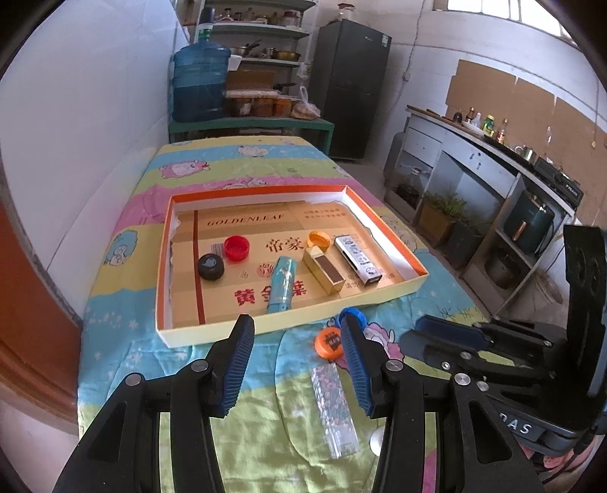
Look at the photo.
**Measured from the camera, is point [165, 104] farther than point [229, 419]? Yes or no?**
yes

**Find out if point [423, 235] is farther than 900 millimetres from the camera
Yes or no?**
yes

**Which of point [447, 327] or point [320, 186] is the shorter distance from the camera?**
point [447, 327]

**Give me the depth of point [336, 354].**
approximately 195 millimetres

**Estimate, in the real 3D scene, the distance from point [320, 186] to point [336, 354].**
approximately 287 millimetres

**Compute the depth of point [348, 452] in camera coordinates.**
approximately 126 millimetres

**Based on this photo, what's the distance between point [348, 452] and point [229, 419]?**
approximately 95 millimetres

